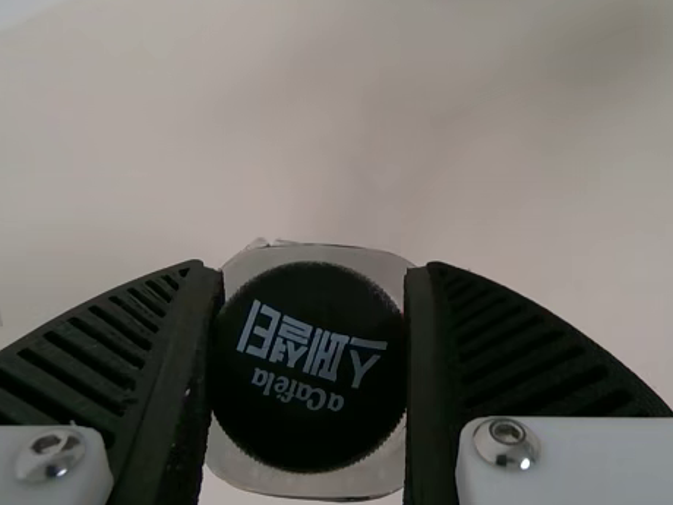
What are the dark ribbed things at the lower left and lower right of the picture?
They are the fingers of the gripper.
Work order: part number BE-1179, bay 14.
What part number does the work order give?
BE-1179
So how far away from us is pixel (542,401) in this picture? Answer in centimetres.
~8.3 centimetres
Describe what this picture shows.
A gripper with two black ribbed fingers holds a clear container with a round black lid printed with pale lettering, above a plain light surface.
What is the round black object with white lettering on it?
A bottle cap or lid
How far away from the viewer does the round black cap at pixel (309,368) sit? Answer in centimetres.
~10.6 centimetres
